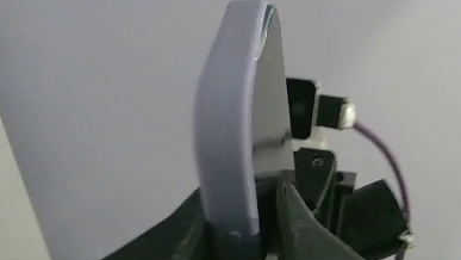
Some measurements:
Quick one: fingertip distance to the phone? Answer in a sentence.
The Euclidean distance from the gripper fingertips to the phone is 6.1cm.
